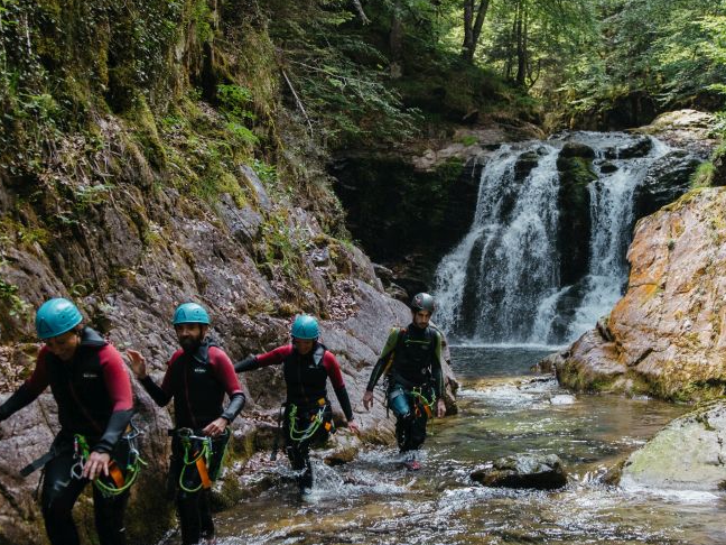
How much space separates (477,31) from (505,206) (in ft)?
33.8

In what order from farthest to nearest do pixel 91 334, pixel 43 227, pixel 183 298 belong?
pixel 183 298 > pixel 43 227 > pixel 91 334

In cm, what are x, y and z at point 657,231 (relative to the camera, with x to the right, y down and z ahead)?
(644, -90, 1540)

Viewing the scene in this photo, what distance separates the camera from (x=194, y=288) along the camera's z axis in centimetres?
904

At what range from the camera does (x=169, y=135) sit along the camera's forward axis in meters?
10.4

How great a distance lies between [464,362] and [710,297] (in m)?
7.01

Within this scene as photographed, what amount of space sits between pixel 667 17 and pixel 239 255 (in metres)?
19.0

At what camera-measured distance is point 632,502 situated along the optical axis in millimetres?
7175

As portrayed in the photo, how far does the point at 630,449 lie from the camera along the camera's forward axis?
947 cm

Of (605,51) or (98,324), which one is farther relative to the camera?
(605,51)

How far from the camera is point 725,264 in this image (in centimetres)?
1317

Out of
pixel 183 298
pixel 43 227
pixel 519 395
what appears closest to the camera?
pixel 43 227

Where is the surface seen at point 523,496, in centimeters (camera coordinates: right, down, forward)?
(171, 234, 762)

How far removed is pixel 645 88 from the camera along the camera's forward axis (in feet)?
87.3

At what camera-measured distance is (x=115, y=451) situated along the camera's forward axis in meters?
5.29

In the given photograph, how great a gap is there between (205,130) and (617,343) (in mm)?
8791

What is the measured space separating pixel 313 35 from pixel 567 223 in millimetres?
8710

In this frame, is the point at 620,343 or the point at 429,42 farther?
the point at 429,42

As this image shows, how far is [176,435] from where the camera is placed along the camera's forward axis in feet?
20.1

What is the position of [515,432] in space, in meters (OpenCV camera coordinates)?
(2.33, 2.38, 10.87)

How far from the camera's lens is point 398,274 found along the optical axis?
76.6 ft

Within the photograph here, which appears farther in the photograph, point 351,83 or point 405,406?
point 351,83

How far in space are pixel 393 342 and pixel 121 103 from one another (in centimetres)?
445
